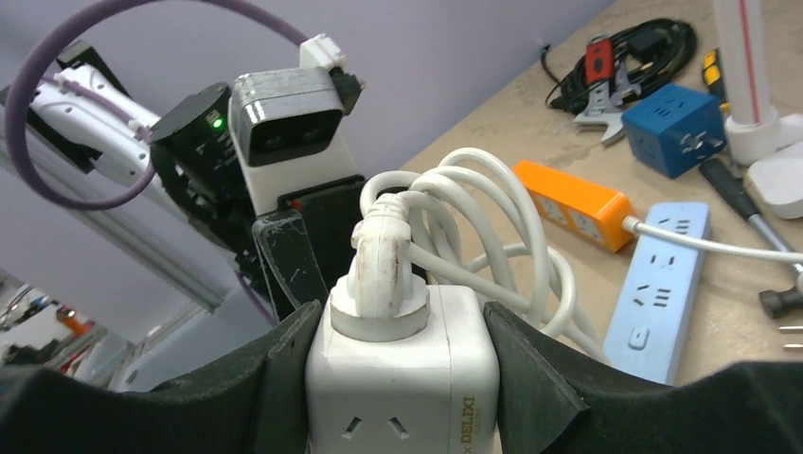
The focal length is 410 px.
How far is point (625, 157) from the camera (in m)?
0.455
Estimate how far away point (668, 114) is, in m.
0.375
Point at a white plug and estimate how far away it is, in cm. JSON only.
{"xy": [402, 364], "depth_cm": 10.9}
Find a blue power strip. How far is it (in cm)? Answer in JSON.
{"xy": [645, 338], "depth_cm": 28.2}
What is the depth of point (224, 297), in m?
0.788
